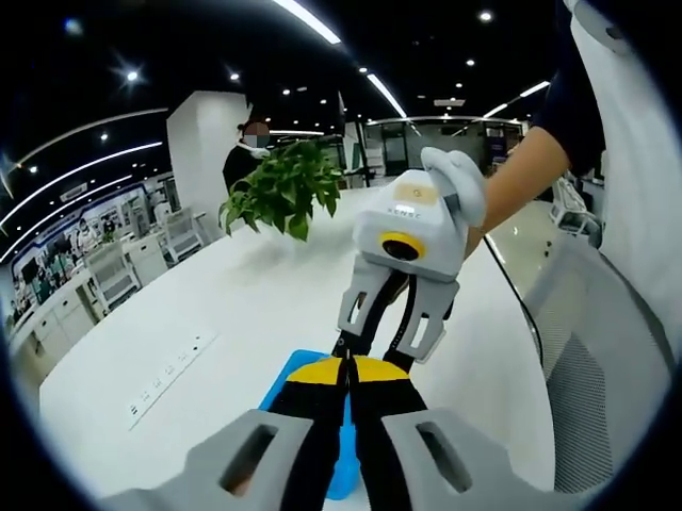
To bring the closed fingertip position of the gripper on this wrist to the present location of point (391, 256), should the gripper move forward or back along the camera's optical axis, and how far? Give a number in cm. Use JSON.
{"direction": "forward", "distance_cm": 2.5}

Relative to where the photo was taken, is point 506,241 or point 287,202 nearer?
point 287,202

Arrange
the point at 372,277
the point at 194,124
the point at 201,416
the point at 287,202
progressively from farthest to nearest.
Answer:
the point at 194,124, the point at 287,202, the point at 201,416, the point at 372,277

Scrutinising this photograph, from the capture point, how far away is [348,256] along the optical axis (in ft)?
2.079

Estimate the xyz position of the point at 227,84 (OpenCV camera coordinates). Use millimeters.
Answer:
(-1875, -2720, 2414)

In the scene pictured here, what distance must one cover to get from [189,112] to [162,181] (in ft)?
8.898

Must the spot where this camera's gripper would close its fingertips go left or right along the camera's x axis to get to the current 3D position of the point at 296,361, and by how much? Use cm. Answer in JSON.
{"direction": "left", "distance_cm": 6.6}

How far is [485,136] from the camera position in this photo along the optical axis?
4511 mm

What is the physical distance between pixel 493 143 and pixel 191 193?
270.05 inches

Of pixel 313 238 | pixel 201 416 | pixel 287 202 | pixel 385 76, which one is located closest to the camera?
pixel 201 416

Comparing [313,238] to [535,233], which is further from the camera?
[535,233]

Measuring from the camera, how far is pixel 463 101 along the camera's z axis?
13.556 feet

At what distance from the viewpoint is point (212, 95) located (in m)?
2.315

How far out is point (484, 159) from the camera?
187.47 inches

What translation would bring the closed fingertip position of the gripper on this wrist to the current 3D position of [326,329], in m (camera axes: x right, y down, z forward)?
(-0.037, 0.070, 0.260)

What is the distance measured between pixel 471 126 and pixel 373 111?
8.688ft

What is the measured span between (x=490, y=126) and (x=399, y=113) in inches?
100.29

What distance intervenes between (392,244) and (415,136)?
6093 mm

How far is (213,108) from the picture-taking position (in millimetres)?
2412

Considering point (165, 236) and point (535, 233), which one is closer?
point (165, 236)

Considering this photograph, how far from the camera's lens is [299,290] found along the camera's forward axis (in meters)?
0.507

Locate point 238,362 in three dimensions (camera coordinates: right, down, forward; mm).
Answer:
(-181, 179, 316)

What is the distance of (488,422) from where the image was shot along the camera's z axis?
0.166 m

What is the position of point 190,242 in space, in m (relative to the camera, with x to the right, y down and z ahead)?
(-1.887, -0.166, 2.256)

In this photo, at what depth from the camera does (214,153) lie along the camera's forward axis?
2.621 meters

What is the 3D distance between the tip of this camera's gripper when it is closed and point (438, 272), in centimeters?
7.9

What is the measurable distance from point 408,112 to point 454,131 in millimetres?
1312
